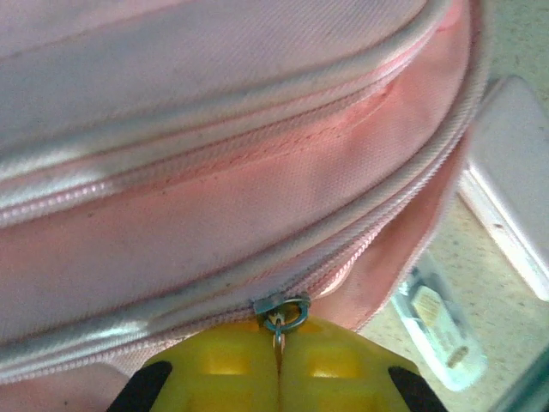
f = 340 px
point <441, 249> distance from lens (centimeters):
27
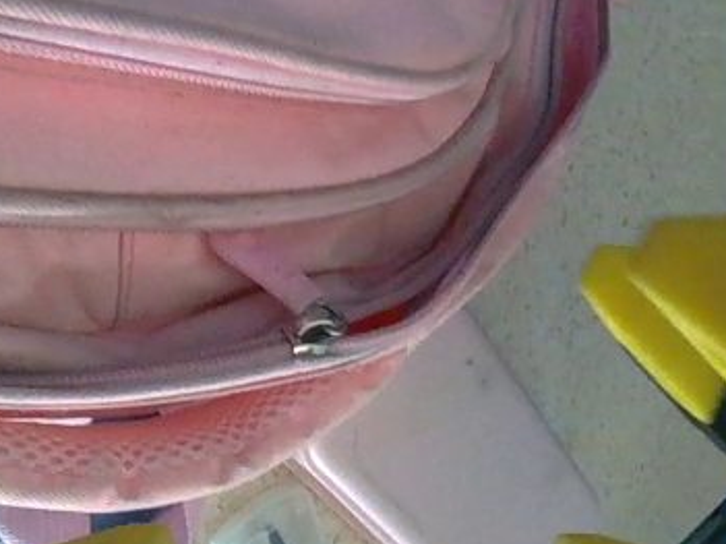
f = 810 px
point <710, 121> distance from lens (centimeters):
50
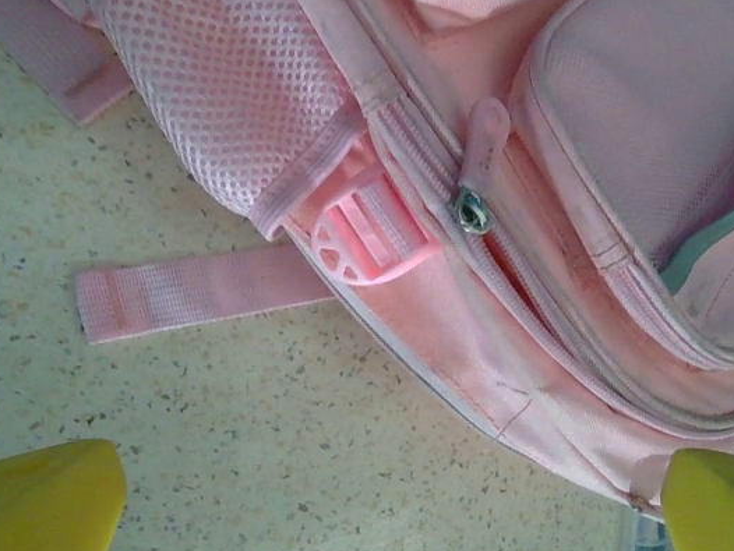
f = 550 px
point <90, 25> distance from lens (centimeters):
20
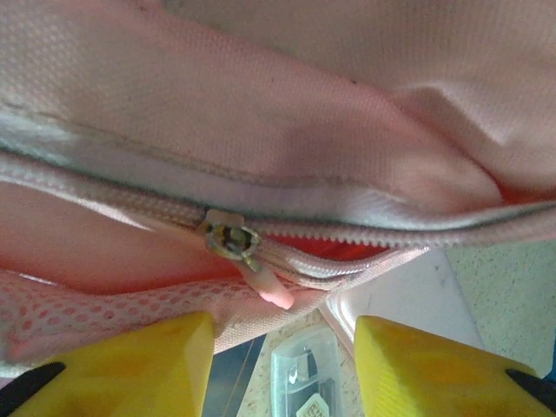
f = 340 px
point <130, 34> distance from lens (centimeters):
6
